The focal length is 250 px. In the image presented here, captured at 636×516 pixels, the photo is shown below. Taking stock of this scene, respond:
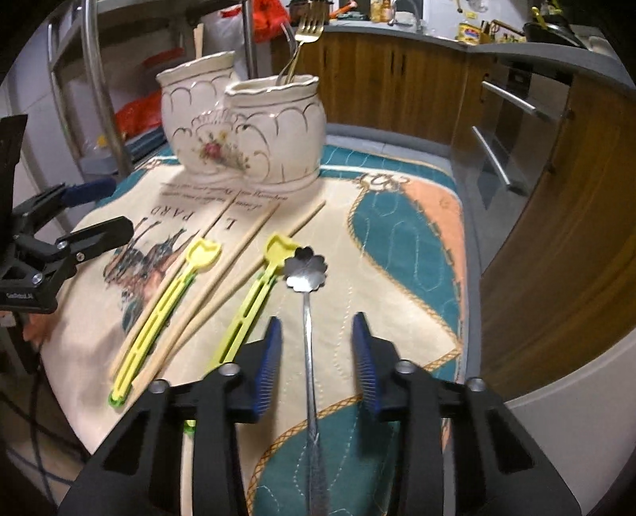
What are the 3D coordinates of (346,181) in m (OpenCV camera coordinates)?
(0.026, -0.077, 0.226)

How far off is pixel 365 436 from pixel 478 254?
0.781m

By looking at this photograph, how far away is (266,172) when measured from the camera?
0.191 m

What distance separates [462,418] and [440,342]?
6.9 cm

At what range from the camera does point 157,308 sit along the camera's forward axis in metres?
0.131

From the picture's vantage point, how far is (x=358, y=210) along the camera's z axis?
0.197m

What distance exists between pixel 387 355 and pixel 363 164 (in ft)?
0.690

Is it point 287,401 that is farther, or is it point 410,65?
point 410,65

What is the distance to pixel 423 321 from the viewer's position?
5.16 inches

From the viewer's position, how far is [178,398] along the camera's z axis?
0.066 metres

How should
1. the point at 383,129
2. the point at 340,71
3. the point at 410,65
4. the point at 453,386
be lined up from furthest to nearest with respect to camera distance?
1. the point at 383,129
2. the point at 340,71
3. the point at 410,65
4. the point at 453,386

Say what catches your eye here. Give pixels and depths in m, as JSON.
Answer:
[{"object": "printed mat", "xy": [397, 237], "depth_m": 0.176}, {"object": "cream ceramic twin-pot holder", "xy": [242, 131], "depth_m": 0.165}, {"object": "silver spoon", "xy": [306, 270], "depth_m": 0.154}]

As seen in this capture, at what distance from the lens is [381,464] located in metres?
0.083

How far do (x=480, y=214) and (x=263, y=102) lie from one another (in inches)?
32.64

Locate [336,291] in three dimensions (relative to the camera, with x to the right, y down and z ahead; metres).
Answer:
(0.011, 0.018, 0.148)

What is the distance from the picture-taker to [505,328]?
1.355ft

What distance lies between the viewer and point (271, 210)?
0.655 ft

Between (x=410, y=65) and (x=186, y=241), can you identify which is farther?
(x=410, y=65)
